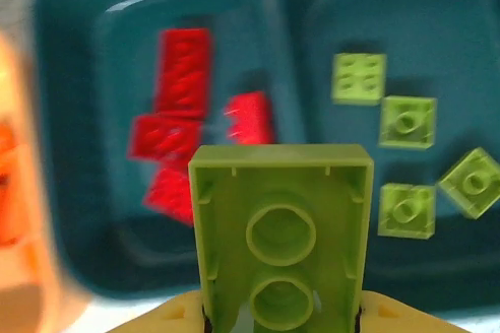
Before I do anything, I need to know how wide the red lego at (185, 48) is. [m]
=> about 0.037 m
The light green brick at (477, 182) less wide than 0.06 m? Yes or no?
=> yes
